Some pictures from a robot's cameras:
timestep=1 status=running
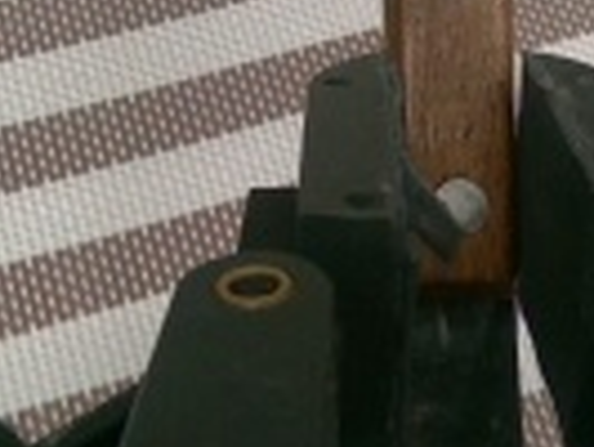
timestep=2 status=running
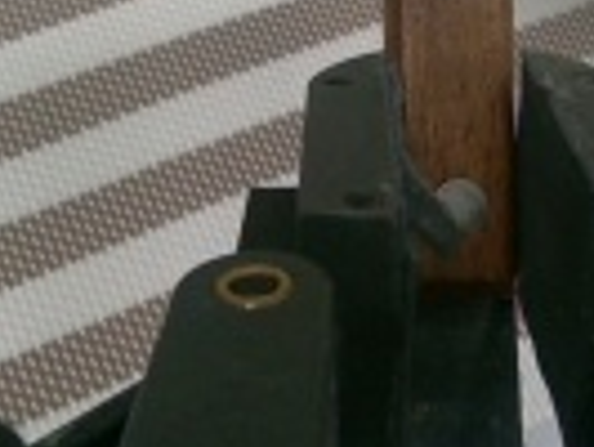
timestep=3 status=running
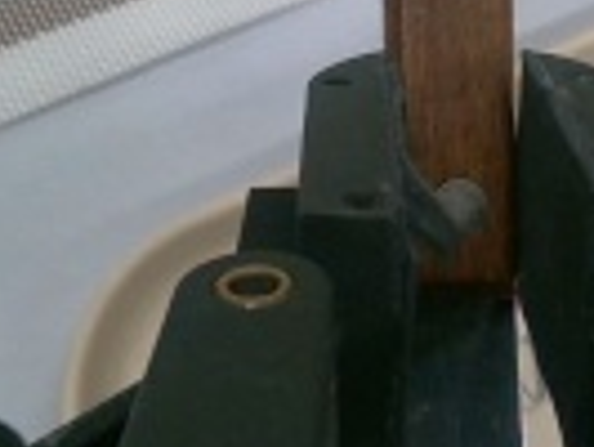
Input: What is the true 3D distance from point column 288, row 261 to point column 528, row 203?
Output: Around 2.8 centimetres.
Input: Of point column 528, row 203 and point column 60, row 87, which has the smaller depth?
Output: Point column 528, row 203 is closer to the camera.
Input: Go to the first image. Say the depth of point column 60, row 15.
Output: The depth is 16.9 centimetres.
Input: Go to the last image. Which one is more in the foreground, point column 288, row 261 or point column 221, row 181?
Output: Looks like point column 288, row 261.
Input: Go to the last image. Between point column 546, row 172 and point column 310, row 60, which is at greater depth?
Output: point column 310, row 60
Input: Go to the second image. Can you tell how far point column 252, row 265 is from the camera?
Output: 7.5 centimetres.
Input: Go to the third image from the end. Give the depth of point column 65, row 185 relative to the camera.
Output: 16.3 centimetres, roughly.
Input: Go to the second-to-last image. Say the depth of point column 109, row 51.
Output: It's 18.7 centimetres away.
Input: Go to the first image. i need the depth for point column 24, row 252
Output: 16.0 centimetres.
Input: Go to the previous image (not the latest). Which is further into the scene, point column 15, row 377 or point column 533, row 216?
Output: Point column 15, row 377, it's more distant.
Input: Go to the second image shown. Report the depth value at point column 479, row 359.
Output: 9.3 centimetres or so.
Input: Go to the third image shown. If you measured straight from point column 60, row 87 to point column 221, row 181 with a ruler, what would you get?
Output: 3.6 centimetres or so.
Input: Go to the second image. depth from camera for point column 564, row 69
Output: 9.2 centimetres or so.
